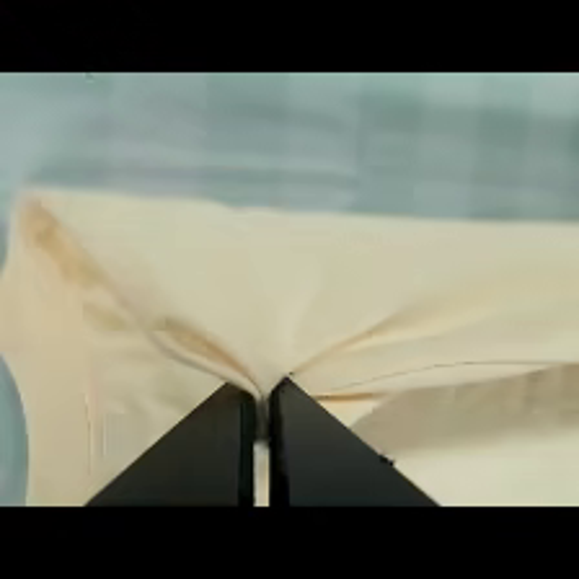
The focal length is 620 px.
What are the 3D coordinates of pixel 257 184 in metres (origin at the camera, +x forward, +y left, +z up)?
(0.264, 0.005, 0.049)

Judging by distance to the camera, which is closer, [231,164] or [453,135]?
[231,164]

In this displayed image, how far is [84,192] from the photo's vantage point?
0.23m

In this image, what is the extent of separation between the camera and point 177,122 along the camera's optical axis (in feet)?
0.80

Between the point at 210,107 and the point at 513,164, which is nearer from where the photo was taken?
the point at 210,107

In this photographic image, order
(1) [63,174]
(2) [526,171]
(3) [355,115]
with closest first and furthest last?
(1) [63,174]
(3) [355,115]
(2) [526,171]

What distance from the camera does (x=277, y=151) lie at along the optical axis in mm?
267

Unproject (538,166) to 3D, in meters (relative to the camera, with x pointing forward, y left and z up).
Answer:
(0.345, -0.150, 0.074)

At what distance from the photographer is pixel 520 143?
335mm

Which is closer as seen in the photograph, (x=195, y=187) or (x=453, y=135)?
(x=195, y=187)

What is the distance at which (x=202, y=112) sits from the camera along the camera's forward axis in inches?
9.79

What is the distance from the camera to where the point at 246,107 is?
25.7cm

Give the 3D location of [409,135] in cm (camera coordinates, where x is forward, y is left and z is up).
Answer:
(29.9, -6.7, 7.9)

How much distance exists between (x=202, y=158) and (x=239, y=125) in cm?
2.2

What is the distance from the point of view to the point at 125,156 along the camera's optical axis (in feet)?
0.77

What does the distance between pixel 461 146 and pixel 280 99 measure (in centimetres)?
10.7

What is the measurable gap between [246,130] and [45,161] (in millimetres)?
82

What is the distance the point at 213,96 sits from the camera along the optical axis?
0.819 feet

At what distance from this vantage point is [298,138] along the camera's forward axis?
0.888 ft

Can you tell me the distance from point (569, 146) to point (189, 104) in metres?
0.23

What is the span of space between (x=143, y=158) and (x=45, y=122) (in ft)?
0.12

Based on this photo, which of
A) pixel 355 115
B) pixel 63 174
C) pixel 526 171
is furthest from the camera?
pixel 526 171

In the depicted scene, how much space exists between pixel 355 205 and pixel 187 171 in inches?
3.34
